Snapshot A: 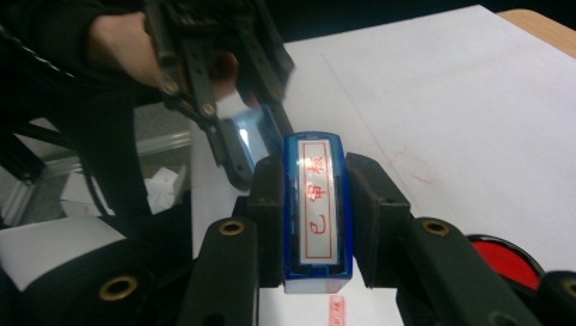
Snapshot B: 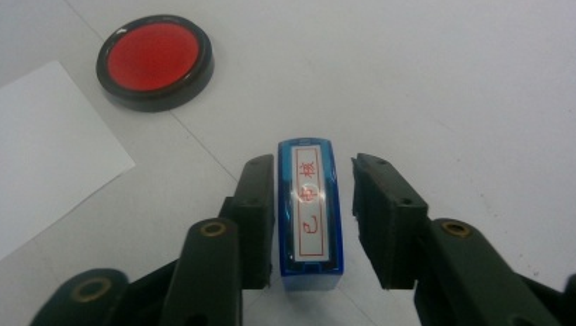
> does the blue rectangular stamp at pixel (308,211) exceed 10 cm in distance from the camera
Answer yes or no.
no
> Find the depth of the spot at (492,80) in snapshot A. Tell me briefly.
37.4 cm from the camera.
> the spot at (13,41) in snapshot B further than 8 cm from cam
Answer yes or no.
yes
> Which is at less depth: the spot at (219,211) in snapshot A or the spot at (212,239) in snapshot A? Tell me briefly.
Going with the spot at (212,239) in snapshot A.
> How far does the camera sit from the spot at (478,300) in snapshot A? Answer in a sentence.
The camera is 5.1 cm from the spot at (478,300) in snapshot A.
